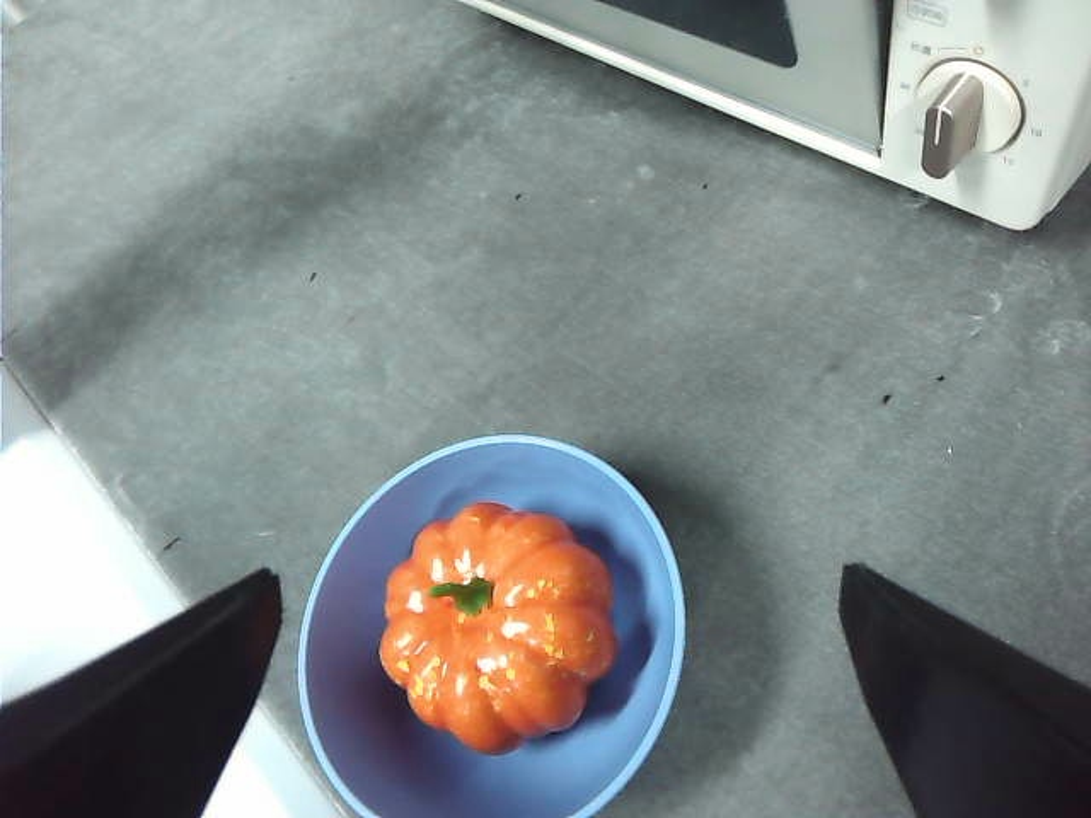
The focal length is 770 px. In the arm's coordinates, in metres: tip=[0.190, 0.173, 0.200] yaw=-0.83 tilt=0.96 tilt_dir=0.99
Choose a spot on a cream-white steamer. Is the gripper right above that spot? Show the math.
Cream-white steamer: pixel (999, 181)
Spot straight below the gripper: (724, 749)
Gap right in the picture ~ 0.123 m
Gap up in the picture ~ 0.175 m
Picture right, in the arm's axes = (cos(yaw), sin(yaw)) = (cos(-0.83), sin(-0.83)) = (0.675, -0.738)
Picture up, in the arm's axes = (-sin(yaw), cos(yaw)) = (0.738, 0.675)
Move = gap right * picture right + gap up * picture up = 0.123 * (0.675, -0.738) + 0.175 * (0.738, 0.675) = (0.212, 0.027) m
Goal = tip + move = (0.190, 0.173) + (0.212, 0.027) = (0.402, 0.200) m
Length of the move = sqrt(0.212**2 + 0.027**2) = 0.214 m
Lined up (within 0.02 m)? 0.214 >= 0.02, so no
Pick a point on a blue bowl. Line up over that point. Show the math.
Blue bowl: pixel (633, 554)
Spot straight below the gripper: (724, 749)
Gap right in the picture ~ -0.023 m
Gap up in the picture ~ 0.065 m
Picture right, in the arm's axes = (cos(yaw), sin(yaw)) = (cos(-0.83), sin(-0.83)) = (0.675, -0.738)
Picture up, in the arm's axes = (-sin(yaw), cos(yaw)) = (0.738, 0.675)
Move = gap right * picture right + gap up * picture up = -0.023 * (0.675, -0.738) + 0.065 * (0.738, 0.675) = (0.032, 0.061) m
Goal = tip + move = (0.190, 0.173) + (0.032, 0.061) = (0.222, 0.234) m
Length of the move = sqrt(0.032**2 + 0.061**2) = 0.069 m
Lined up before moving (within 0.02 m)? 0.069 >= 0.02, so no
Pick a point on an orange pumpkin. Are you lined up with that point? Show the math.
Orange pumpkin: pixel (493, 622)
Spot straight below the gripper: (724, 749)
Gap right in the picture ~ -0.062 m
Gap up in the picture ~ 0.031 m
Picture right, in the arm's axes = (cos(yaw), sin(yaw)) = (cos(-0.83), sin(-0.83)) = (0.675, -0.738)
Picture up, in the arm's axes = (-sin(yaw), cos(yaw)) = (0.738, 0.675)
Move = gap right * picture right + gap up * picture up = -0.062 * (0.675, -0.738) + 0.031 * (0.738, 0.675) = (-0.019, 0.067) m
Goal = tip + move = (0.190, 0.173) + (-0.019, 0.067) = (0.171, 0.240) m
Length of the move = sqrt((-0.019)**2 + 0.067**2) = 0.070 m
Lined up (within 0.02 m)? 0.070 >= 0.02, so no
